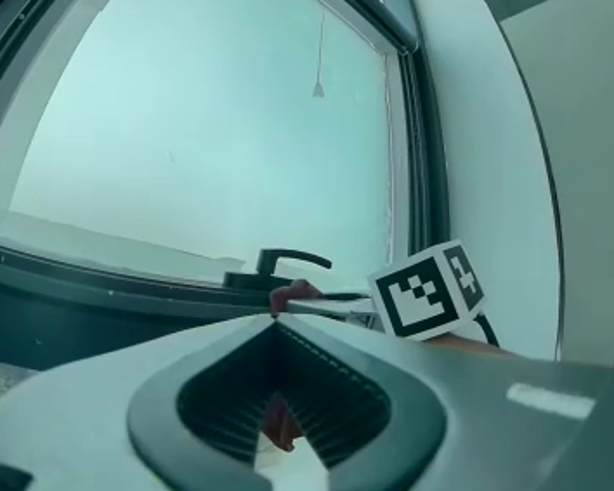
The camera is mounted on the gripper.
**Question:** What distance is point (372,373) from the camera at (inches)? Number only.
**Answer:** 3.0

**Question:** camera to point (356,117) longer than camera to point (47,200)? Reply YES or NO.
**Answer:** YES

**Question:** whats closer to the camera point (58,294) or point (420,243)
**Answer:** point (58,294)

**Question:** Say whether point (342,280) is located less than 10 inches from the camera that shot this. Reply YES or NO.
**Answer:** NO

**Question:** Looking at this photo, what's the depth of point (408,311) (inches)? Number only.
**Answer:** 8.3

